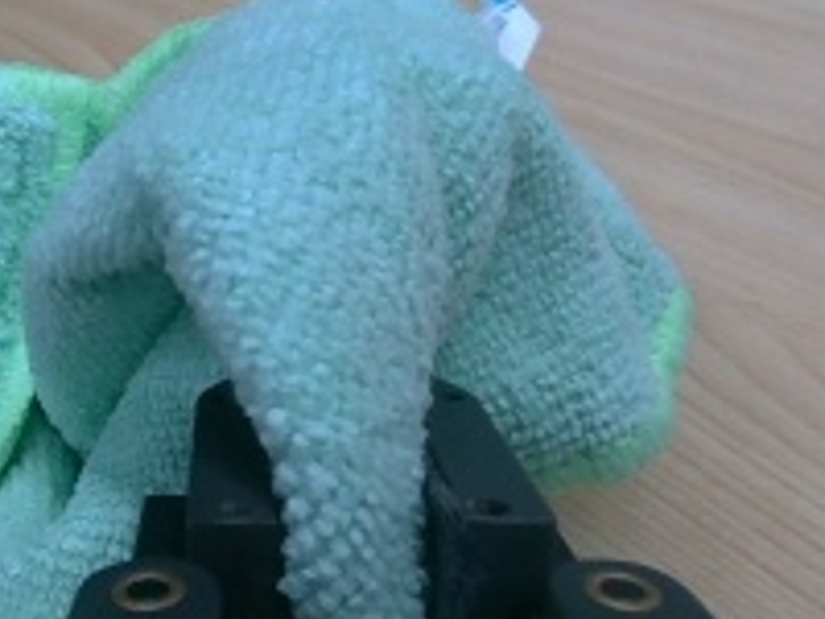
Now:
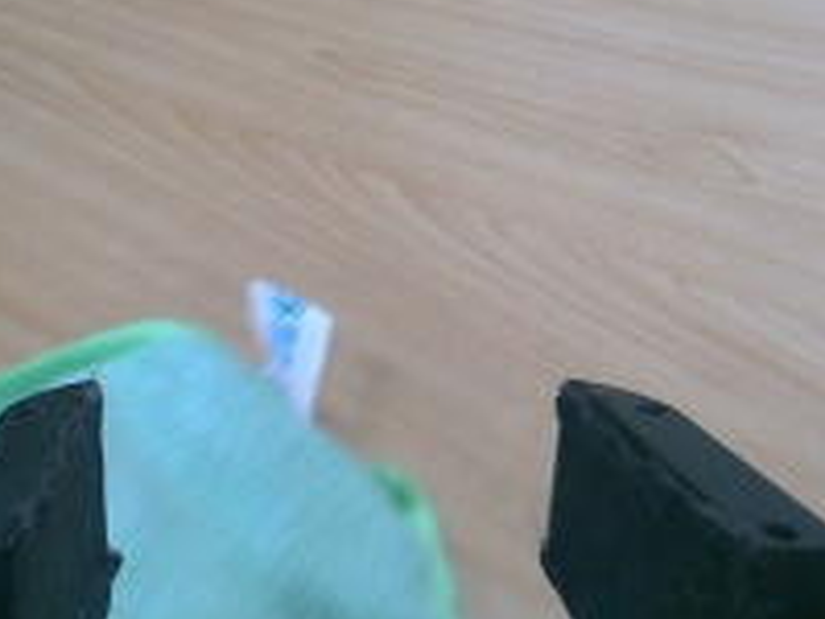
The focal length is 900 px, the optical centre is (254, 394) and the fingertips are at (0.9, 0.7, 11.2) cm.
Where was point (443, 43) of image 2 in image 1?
[600, 26]
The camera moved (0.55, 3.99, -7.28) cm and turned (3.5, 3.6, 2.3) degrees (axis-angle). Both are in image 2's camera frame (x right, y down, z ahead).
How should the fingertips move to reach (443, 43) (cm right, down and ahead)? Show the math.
Match in image 1: (600, 26)
Lens distortion: small
With the camera's turn undone = (600, 26) rotated by (-3.5, -3.6, -2.3) degrees = (516, 84)
Disparity in x = 516 - 443 = 73 px
Pixels from centre = 516 - 254 = 262 px
Depth = (focal length × move right - pixels from centre × move ahead) / disparity = (900 × 0.55 - 262 × (-7.28)) / 73 = (495 - (-1907.36)) / 73 = 2402.36 / 73 = 32.9 cm
Right of the camera = (x - centre x) × depth / focal length = (443 - 254) × 32.9 / 900 = 6.9 cm
Down from the camera = (y - centre y) × depth / focal length = (43 - 394) × 32.9 / 900 = -12.8 cm
Offset = (right, down, depth) - fingertips = (6.9, -12.8, 32.9) - (0.9, 0.7, 11.2) = (6.0, -13.5, 21.7) cm
Between the fingers? no
